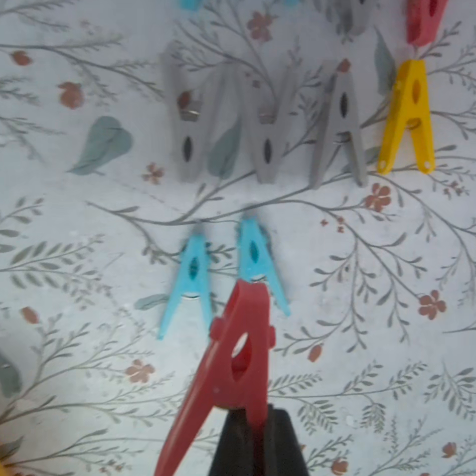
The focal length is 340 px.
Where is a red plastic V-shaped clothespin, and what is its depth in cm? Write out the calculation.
Location: (228, 384)
Opposite edges: (193, 379), (266, 408)
Apparent size = √((266 - 193)² + (408 - 379)²) = 79 px
Actual size ≈ 2.2 cm
Distance = focal length · actual size / apparent size = 340 · 2.2 / 79 = 9.5 cm
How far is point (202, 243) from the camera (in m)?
0.17
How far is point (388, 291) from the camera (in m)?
0.21
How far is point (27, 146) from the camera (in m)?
0.16
